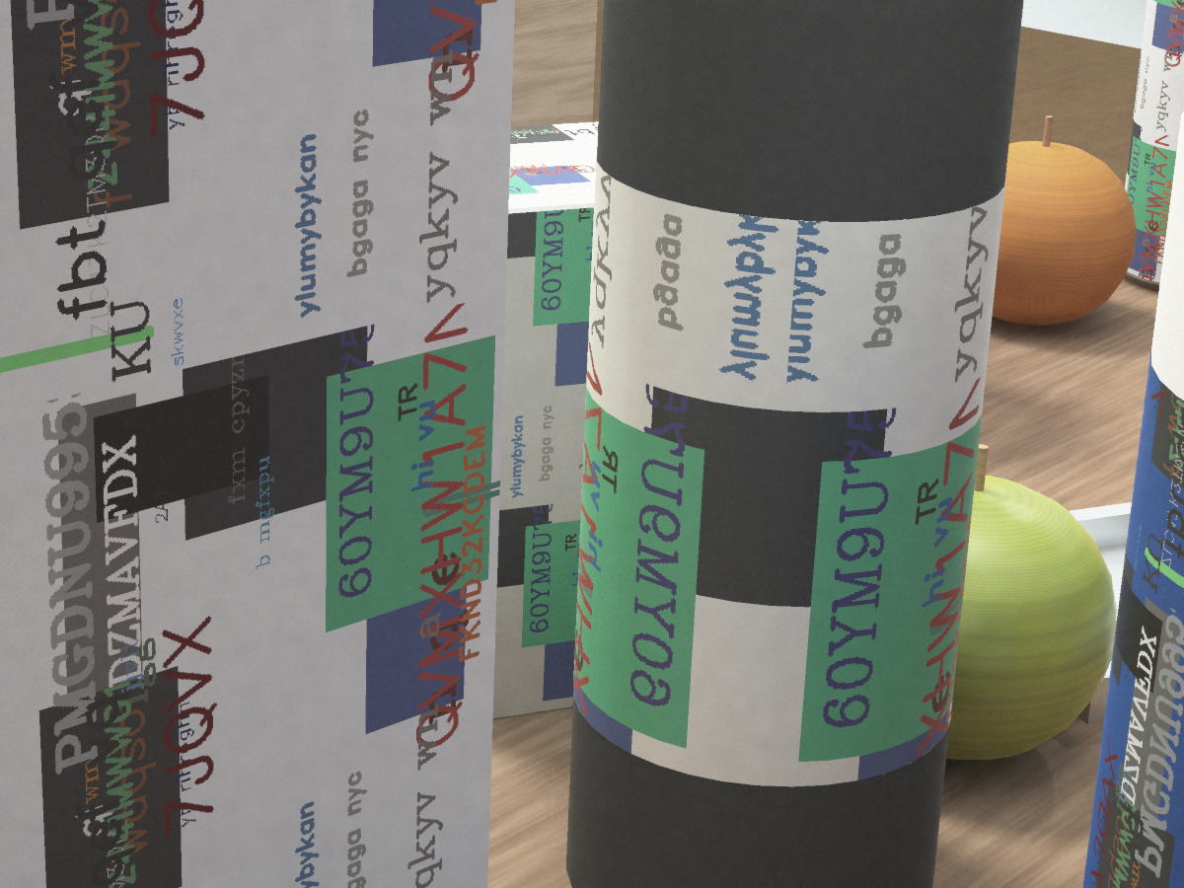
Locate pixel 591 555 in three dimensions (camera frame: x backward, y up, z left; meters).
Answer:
(-0.490, -0.021, 0.000)

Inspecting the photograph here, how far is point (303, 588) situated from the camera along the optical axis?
314mm

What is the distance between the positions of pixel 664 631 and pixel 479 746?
0.134 m

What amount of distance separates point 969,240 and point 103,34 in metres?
0.219

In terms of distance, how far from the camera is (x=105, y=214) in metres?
0.278

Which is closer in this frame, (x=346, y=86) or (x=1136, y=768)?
(x=346, y=86)

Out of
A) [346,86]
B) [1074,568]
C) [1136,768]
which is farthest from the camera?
[1074,568]

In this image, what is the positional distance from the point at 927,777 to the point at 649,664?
0.062m

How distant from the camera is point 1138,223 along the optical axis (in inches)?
36.06

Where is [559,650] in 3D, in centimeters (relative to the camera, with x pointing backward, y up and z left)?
(-58.6, -4.7, 0.7)

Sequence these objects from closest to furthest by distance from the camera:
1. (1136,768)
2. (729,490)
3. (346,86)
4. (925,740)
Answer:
(346,86)
(1136,768)
(729,490)
(925,740)

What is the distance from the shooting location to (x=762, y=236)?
44.2 cm

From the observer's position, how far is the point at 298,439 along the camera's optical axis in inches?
12.08

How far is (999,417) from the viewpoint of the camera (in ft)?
2.593

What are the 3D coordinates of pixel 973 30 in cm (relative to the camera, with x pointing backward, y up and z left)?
(-43.8, 7.1, -6.5)

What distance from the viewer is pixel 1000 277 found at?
0.851 metres

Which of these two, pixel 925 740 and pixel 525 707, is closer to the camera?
pixel 925 740

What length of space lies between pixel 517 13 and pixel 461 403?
856 millimetres

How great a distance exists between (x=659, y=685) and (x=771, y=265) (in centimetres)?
8.6

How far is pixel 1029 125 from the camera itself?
4.907 meters

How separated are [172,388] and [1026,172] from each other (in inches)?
23.44

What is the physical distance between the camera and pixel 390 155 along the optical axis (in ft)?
0.996
